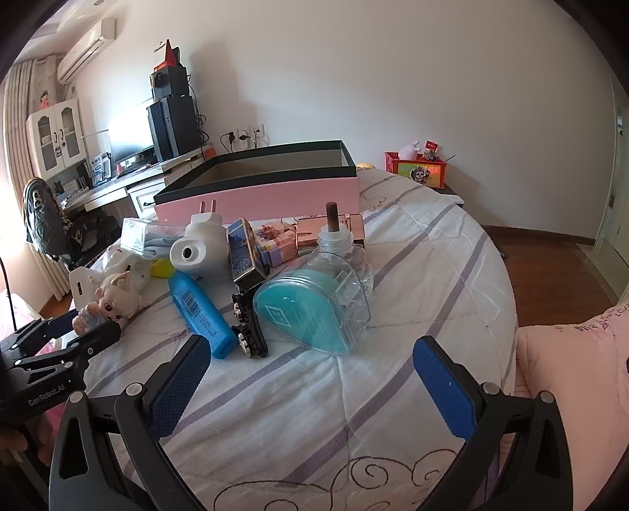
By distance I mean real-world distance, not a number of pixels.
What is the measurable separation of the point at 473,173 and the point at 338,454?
1.746 metres

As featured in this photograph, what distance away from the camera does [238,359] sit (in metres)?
0.136

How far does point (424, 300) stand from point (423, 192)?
0.227 meters

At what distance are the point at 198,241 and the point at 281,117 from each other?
4.507 feet

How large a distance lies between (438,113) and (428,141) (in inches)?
8.12

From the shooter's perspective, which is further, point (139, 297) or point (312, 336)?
point (139, 297)

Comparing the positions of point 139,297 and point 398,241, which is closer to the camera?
point 139,297

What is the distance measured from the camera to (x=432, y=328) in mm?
137

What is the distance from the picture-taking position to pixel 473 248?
0.654ft

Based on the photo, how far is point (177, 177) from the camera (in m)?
1.060

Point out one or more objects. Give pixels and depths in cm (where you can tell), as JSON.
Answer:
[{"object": "teal case", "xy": [310, 310], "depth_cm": 12.8}, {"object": "red box", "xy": [416, 168], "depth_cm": 113.0}, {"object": "open pink box", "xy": [274, 196], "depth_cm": 27.5}, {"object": "wick bottle", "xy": [334, 244], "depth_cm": 14.6}, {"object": "blue tube", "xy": [200, 310], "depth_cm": 15.5}, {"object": "pink quilt", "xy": [569, 373]}]

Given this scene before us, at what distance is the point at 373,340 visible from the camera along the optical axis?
0.138 metres

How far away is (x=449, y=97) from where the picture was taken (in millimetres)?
1002

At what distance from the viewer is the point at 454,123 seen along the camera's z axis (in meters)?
1.093

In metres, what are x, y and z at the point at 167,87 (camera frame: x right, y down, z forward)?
(-0.788, -1.006, 0.880)

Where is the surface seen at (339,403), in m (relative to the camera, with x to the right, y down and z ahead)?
(0.015, 0.067, 0.108)

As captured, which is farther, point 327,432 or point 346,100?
point 346,100

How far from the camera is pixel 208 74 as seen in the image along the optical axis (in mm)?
1050
